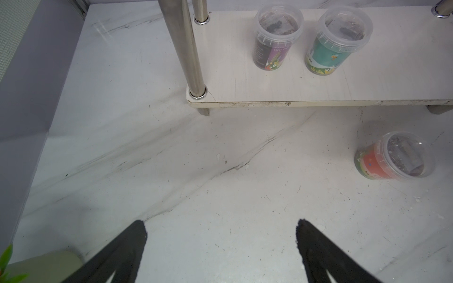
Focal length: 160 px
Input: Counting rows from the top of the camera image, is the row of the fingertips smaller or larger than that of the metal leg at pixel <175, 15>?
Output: larger
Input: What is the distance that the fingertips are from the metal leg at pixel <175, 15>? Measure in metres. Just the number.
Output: 0.167
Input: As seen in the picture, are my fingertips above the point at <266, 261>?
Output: yes
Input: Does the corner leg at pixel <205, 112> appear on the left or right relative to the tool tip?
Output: left
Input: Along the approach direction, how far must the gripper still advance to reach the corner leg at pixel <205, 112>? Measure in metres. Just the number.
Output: 0.243
